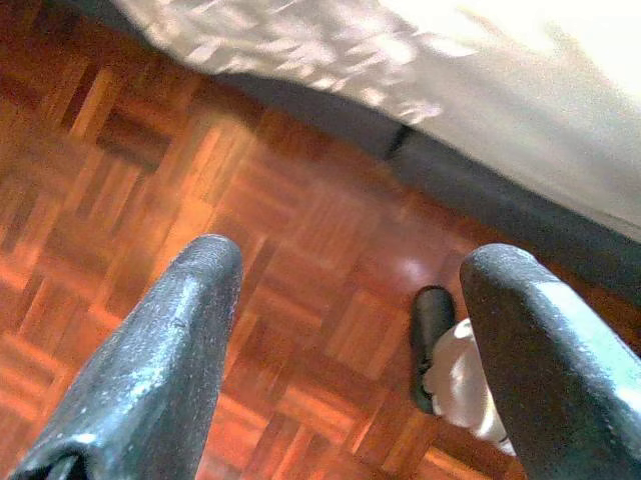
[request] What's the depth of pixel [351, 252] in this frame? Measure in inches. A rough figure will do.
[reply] roughly 27in
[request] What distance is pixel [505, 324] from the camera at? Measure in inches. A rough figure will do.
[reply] roughly 3in
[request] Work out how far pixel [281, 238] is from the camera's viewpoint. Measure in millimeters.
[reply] roughly 695mm
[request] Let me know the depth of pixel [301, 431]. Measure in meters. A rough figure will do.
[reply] roughly 0.69m
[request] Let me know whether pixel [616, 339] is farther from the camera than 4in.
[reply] no
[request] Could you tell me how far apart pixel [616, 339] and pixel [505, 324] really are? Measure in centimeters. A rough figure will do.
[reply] roughly 2cm
